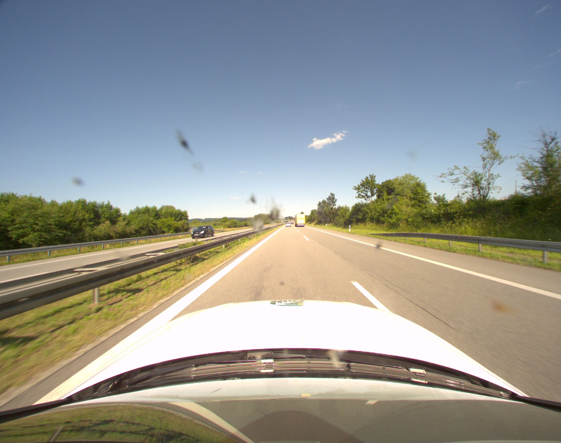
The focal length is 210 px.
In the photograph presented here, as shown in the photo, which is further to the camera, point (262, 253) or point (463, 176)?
point (463, 176)

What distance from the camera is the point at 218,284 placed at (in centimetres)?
536

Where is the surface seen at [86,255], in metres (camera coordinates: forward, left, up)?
(14.26, 13.48, -2.37)

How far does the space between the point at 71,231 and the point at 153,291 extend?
3035 cm

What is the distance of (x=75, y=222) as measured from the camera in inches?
1016

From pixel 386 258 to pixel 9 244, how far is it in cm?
3139

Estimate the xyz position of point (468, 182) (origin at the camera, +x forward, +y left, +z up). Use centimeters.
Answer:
(1517, -1329, 269)

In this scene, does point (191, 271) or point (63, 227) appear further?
point (63, 227)

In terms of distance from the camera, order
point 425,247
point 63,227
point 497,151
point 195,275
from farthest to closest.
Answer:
point 63,227, point 497,151, point 425,247, point 195,275

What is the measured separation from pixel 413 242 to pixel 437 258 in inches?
215

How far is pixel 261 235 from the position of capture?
2416 centimetres

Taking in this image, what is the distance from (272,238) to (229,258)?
35.8 ft

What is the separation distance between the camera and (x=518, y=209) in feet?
40.8

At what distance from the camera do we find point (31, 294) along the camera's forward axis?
2.76 m

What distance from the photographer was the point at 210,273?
21.0ft

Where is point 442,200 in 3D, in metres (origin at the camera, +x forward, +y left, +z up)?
(17.91, -13.53, 1.68)

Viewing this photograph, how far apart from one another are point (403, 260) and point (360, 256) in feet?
5.57

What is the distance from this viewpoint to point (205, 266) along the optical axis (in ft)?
24.2

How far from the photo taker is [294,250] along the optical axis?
11.4m

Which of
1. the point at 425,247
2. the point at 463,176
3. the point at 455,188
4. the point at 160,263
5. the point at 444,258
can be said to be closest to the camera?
the point at 160,263

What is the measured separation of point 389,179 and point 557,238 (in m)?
57.3

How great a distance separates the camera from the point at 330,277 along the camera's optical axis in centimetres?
577

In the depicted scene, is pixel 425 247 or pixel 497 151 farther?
pixel 497 151
